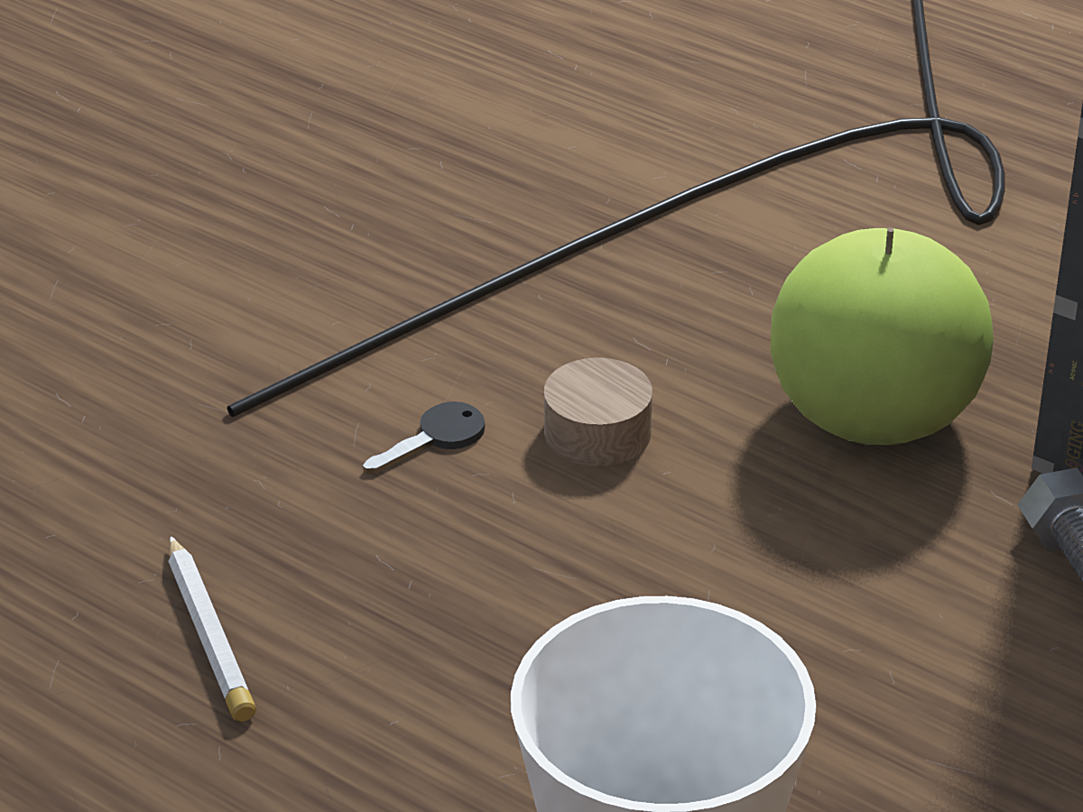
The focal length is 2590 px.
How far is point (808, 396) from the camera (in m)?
0.947
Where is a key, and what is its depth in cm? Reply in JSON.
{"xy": [435, 431], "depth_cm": 97.9}
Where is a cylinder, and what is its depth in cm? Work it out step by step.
Pixel: (597, 411)
Edges: (544, 412), (651, 412)
Apparent span = 651 - 544 = 107 px
Real span: about 4.0 cm
Distance = focal length * real span / apparent span = 2590 * 4.0 / 107 = 96.8 cm
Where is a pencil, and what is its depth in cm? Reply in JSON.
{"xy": [211, 633], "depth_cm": 88.6}
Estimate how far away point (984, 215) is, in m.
1.088
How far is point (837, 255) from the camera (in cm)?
94.6
